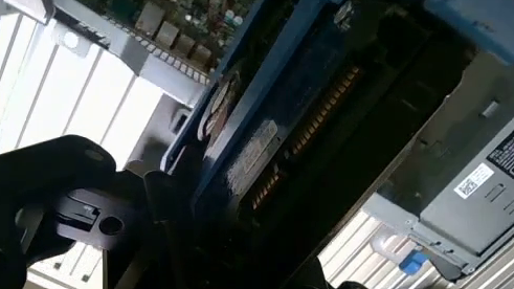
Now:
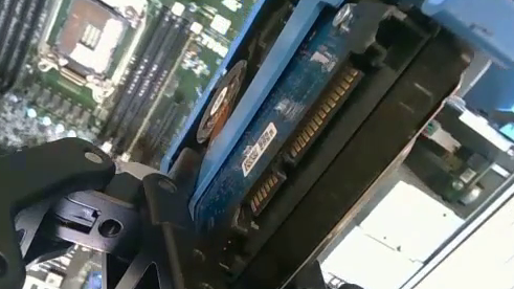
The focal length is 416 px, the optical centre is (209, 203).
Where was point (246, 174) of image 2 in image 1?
moved
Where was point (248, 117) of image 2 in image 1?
moved
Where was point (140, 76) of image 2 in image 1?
out of view
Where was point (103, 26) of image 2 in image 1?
out of view
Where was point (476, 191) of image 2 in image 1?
out of view
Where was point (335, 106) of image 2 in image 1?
moved
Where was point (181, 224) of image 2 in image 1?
on the gripper
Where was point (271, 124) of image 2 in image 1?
moved
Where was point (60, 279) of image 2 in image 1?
hidden
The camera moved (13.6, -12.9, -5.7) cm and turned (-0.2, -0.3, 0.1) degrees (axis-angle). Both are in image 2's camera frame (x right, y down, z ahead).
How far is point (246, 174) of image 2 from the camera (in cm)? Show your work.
Same point in image 1: it moved, so can't triangulate
Estimated depth ≈ 10.8 cm
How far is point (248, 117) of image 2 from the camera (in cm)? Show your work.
Same point in image 1: it moved, so can't triangulate
Estimated depth ≈ 11.9 cm
